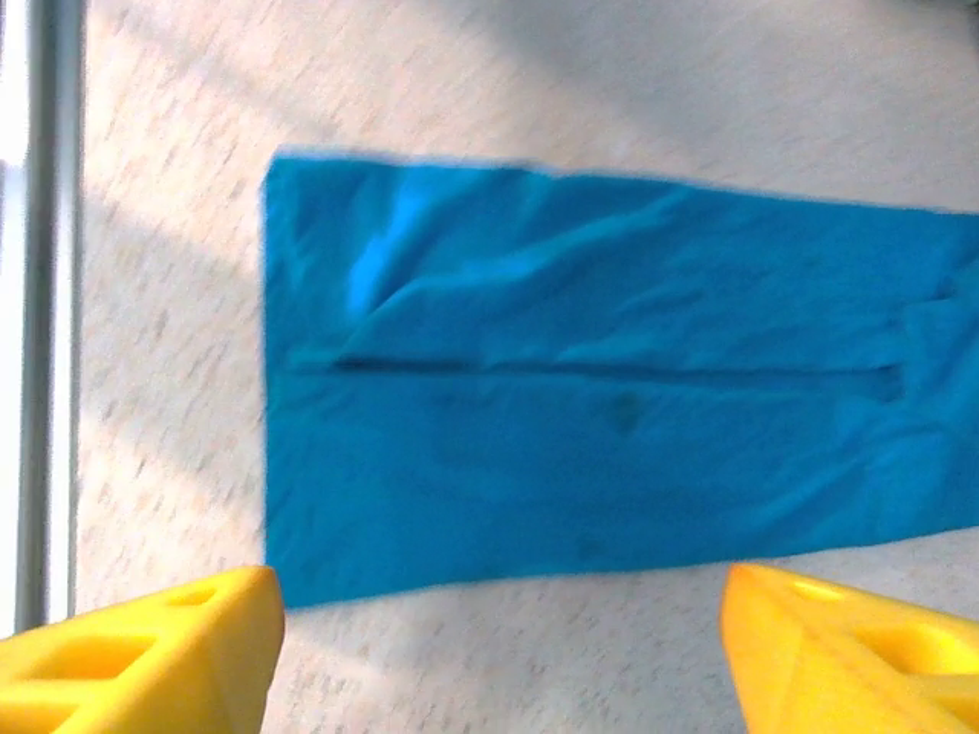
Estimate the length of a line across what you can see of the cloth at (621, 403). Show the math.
Real span: about 22.4 cm
Edge pixels: (621, 176), (621, 571)
Span in the image = 571 - 176 = 395 px
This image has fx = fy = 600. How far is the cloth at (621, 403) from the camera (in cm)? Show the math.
Distance = focal length * real span / span in the image = 600 * 22.4 / 395 = 34.0 cm
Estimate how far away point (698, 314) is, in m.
0.358
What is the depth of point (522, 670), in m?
0.282
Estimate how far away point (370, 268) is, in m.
0.288
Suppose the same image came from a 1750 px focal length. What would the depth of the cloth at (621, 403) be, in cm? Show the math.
Distance = focal length * real span / span in the image = 1750 * 22.4 / 395 = 99.2 cm
